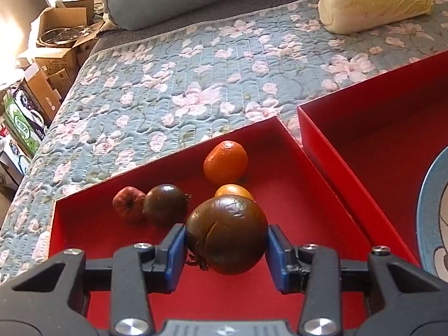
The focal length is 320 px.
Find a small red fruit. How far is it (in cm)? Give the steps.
Pixel: (127, 204)
Edge pixels: (127, 222), (130, 186)
Apparent size = √((130 − 127)² + (222 − 186)²) = 36 px
Real size ≈ 3.1 cm
Depth = focal length × real size ÷ apparent size = 320 × 3.1 ÷ 36 = 27.6 cm
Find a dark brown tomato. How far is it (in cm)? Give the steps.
Pixel: (226, 235)
Edge pixels: (226, 194), (227, 274)
Apparent size = √((227 − 226)² + (274 − 194)²) = 80 px
Real size ≈ 3.7 cm
Depth = focal length × real size ÷ apparent size = 320 × 3.7 ÷ 80 = 14.8 cm
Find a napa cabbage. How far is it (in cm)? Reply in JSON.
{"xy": [372, 4], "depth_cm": 39.9}
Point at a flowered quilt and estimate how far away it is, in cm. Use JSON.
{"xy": [184, 81], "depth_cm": 44.9}
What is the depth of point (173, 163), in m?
0.299
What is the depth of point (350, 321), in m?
0.169
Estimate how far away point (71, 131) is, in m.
0.436
